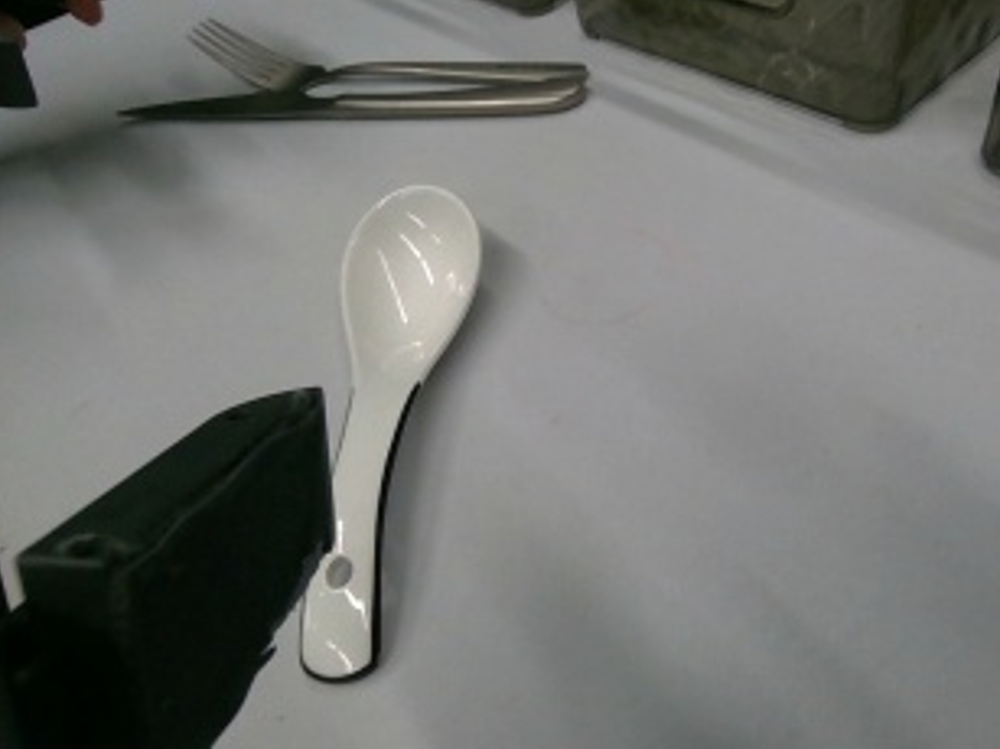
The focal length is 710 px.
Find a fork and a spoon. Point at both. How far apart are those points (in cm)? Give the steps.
Fork: pixel (271, 73), depth ≈ 33.8 cm
Spoon: pixel (412, 262), depth ≈ 20.2 cm
Offset in the image plane ≈ 15.0 cm
Depth offset = 33.8 − 20.2 = 13.6 cm
Straight-line distance = √(offset in the image plane² + depth offset²) = √(15.0² + 13.6²) = 20.2 cm
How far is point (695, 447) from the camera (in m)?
0.163
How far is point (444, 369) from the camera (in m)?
0.195
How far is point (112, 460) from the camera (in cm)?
19.8
